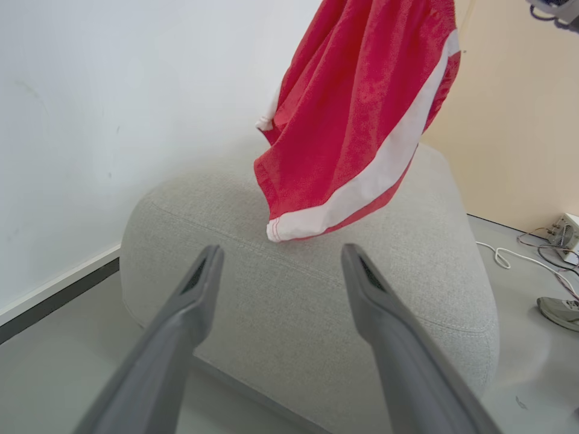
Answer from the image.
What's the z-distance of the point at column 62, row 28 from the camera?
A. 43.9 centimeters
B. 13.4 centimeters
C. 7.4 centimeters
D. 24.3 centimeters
A
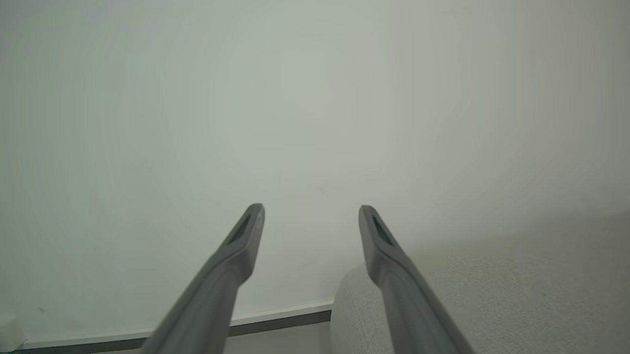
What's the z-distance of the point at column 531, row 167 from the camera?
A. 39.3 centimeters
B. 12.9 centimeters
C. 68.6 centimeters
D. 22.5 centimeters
C
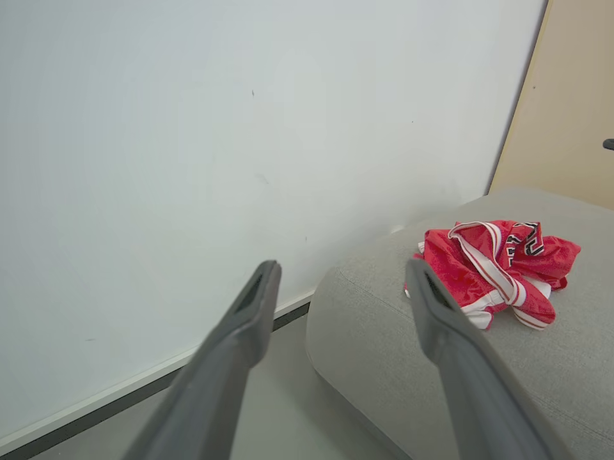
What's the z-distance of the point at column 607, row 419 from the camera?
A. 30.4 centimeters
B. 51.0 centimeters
A
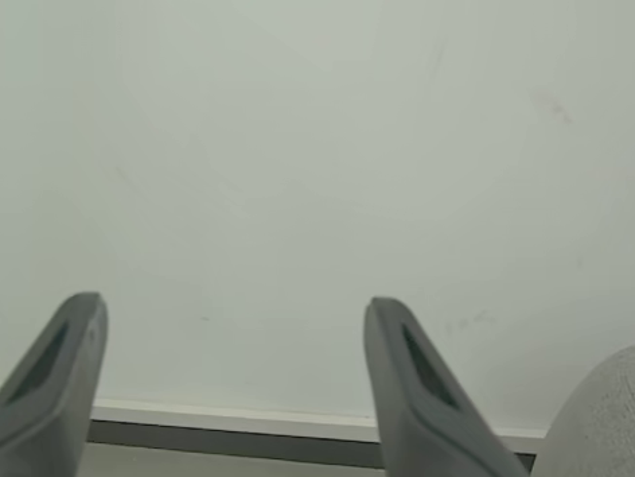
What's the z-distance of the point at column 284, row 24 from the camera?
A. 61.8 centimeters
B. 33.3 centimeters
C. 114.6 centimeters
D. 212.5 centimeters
A
